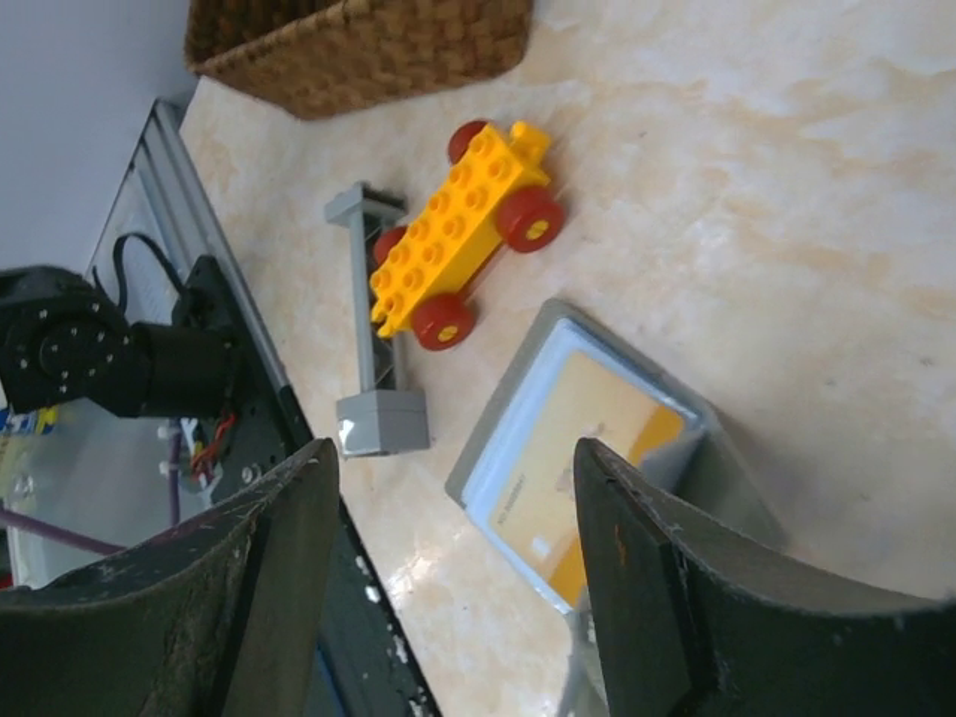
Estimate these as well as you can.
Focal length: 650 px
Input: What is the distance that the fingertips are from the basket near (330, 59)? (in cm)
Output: From the fingertips, the distance to the basket near (330, 59) comes to 24.3 centimetres.
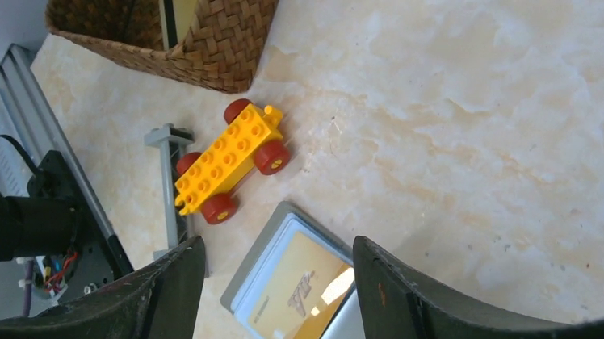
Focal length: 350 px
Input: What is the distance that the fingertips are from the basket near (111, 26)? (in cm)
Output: From the fingertips, the distance to the basket comes to 34.8 centimetres.
